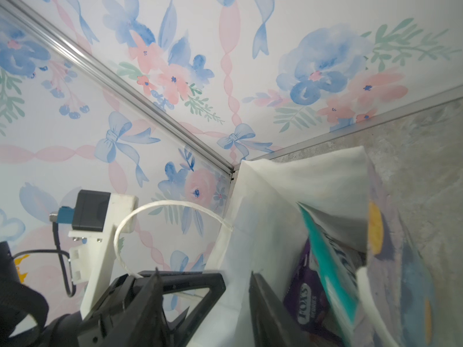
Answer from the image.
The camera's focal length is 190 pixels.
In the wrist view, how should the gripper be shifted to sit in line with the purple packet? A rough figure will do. 13 centimetres right and 17 centimetres down to line up with the purple packet.
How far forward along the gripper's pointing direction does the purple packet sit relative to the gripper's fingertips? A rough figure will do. Approx. 9 centimetres.
